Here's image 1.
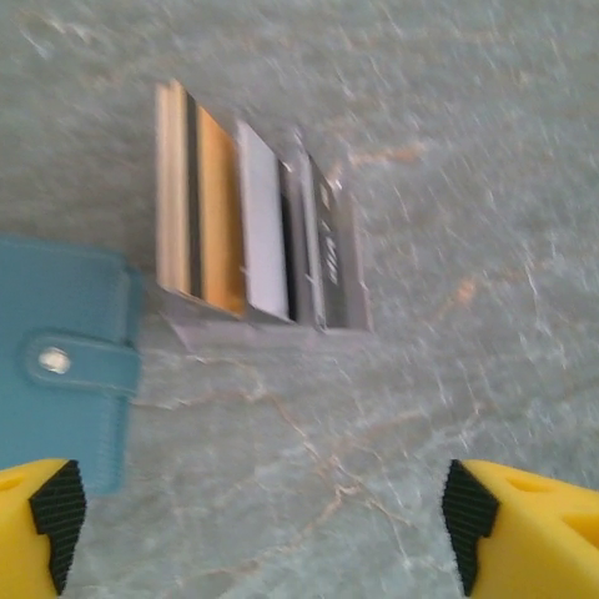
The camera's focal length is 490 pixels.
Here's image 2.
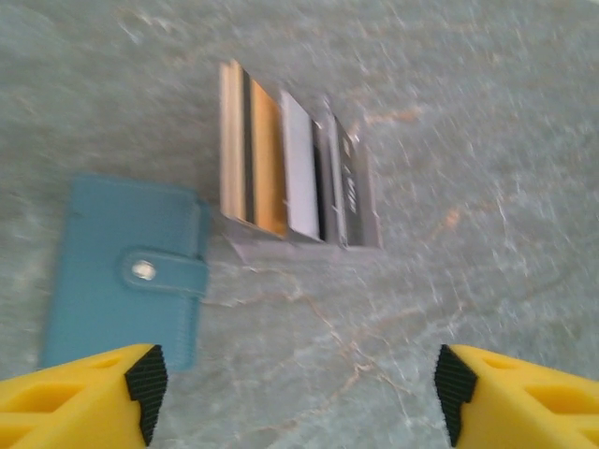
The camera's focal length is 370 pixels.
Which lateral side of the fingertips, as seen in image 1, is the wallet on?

Left.

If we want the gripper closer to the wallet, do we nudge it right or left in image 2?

Left.

